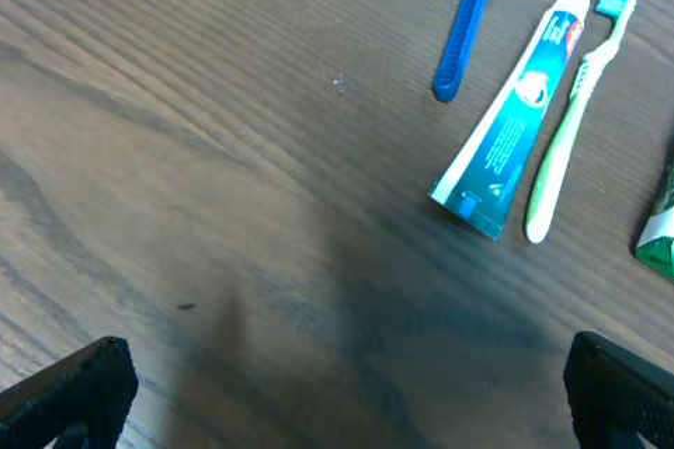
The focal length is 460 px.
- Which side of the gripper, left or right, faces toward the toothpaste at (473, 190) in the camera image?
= right
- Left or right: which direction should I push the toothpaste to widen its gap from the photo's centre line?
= right
